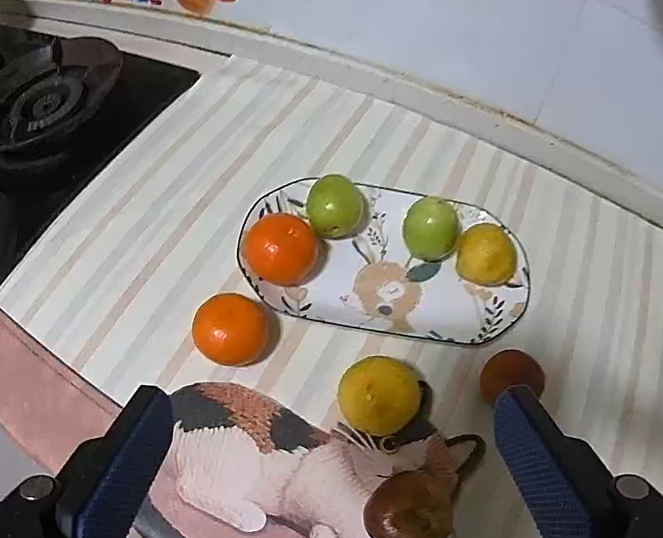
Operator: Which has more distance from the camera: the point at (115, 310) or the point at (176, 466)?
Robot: point at (115, 310)
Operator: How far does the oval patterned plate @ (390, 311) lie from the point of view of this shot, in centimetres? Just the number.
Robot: 41.5
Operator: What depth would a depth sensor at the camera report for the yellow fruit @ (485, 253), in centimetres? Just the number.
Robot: 39.7
